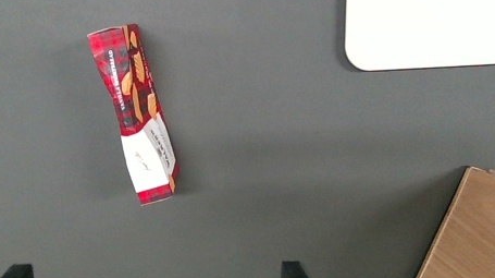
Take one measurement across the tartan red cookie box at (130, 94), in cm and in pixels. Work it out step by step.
True size ≈ 20.8 cm
Opposite edges: (111, 28), (161, 199)
Size in pixels = √((161 − 111)² + (199 − 28)²) = 178 px
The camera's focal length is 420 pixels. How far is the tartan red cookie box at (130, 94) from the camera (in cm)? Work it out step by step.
Distance = focal length × true size / size in pixels = 420 × 20.8 / 178 = 49.1 cm
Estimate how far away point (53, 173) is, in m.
0.608
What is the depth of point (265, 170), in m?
0.605
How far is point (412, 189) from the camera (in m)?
0.609
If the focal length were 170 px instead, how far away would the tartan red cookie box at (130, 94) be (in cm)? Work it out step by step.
Distance = focal length × true size / size in pixels = 170 × 20.8 / 178 = 19.9 cm
